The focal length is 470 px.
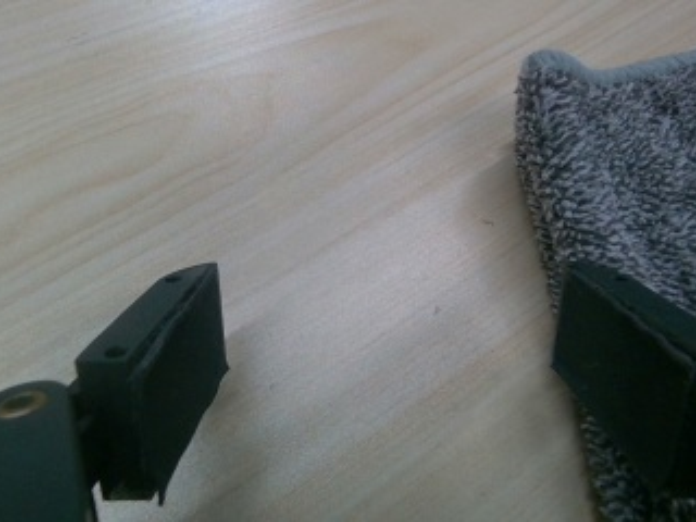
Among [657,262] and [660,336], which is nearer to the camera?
[660,336]

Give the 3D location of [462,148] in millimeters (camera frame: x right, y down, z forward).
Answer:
(35, -35, 147)

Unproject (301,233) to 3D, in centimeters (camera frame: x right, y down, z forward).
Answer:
(-1.3, -0.7, 13.0)

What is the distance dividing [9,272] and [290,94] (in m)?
0.094

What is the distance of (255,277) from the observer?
124 millimetres

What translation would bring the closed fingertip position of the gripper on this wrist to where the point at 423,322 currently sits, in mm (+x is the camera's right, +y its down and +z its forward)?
(11, 8, 8)

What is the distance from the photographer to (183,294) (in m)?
0.081

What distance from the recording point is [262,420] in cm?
10.9

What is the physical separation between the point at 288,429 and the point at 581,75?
113 millimetres

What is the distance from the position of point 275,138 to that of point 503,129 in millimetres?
72

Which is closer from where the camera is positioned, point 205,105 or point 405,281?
point 405,281

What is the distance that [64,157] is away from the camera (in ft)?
0.443

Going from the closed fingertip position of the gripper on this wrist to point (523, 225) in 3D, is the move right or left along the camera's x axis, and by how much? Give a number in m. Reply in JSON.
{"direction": "right", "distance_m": 0.042}

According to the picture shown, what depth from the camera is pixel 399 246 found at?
13.1cm

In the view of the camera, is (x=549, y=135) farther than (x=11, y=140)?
No

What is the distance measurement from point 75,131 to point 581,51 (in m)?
0.173

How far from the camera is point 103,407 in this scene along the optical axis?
63 millimetres

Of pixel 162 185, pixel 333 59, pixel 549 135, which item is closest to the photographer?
pixel 549 135

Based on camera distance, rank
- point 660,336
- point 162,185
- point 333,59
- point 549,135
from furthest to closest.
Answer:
point 333,59 → point 162,185 → point 549,135 → point 660,336

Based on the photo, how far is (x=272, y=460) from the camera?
0.346 ft

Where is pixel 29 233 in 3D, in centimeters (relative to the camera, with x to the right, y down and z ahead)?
(-8.5, -0.7, 12.4)

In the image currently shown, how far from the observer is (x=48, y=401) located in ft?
0.200

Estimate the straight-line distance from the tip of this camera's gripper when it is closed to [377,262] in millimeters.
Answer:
16

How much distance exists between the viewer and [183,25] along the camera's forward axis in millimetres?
161

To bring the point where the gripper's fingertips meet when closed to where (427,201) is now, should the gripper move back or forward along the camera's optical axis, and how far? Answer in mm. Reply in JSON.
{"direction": "forward", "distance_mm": 24}

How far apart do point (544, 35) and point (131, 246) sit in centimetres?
15.9

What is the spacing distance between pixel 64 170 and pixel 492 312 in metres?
0.126
